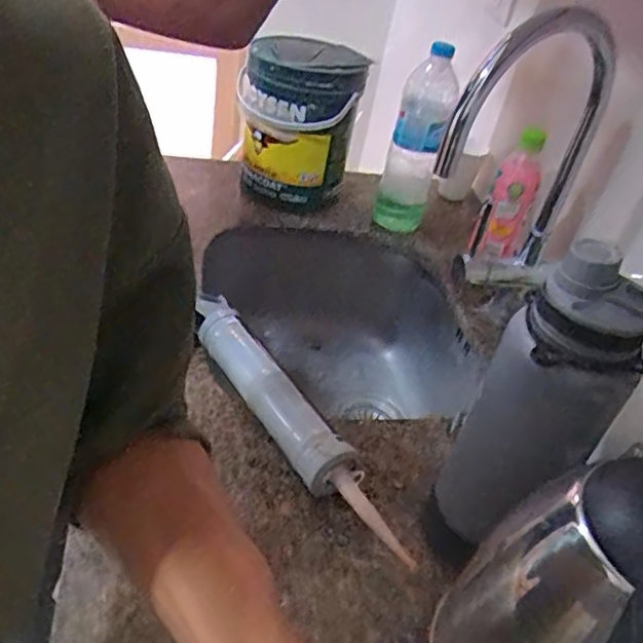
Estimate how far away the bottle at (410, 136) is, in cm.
94.1
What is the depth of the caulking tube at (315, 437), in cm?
61.2
